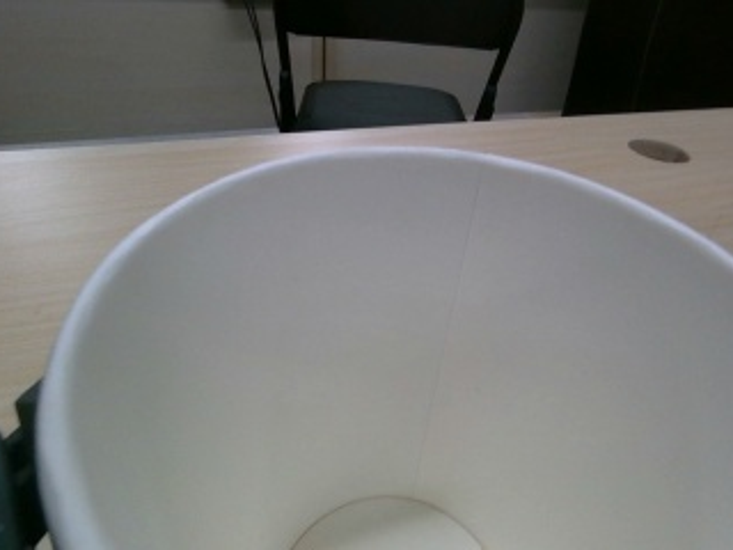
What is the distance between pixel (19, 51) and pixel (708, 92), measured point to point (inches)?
65.2 inches

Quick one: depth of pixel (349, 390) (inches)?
Pixel (349, 390) sits about 4.2 inches away.

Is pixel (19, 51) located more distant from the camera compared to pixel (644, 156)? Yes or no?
Yes

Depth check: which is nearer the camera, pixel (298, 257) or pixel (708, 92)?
That would be pixel (298, 257).

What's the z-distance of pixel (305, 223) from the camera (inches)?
Pixel (305, 223) sits about 3.6 inches away.

